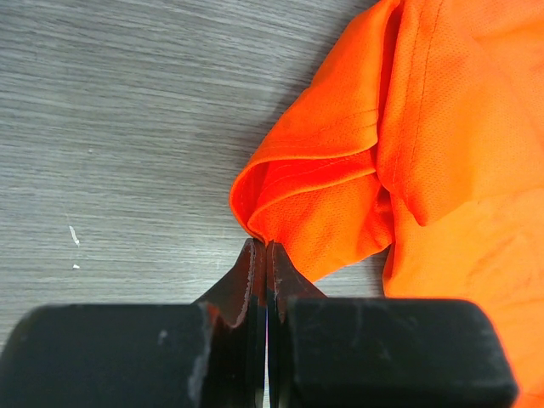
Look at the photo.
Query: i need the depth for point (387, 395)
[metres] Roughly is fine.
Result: 0.03 metres
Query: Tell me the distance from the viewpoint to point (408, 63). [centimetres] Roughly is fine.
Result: 15 centimetres
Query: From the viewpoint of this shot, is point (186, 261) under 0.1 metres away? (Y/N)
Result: N
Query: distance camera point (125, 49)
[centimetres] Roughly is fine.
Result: 15 centimetres
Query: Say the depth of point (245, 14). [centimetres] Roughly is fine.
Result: 16 centimetres
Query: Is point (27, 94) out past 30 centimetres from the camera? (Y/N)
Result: N
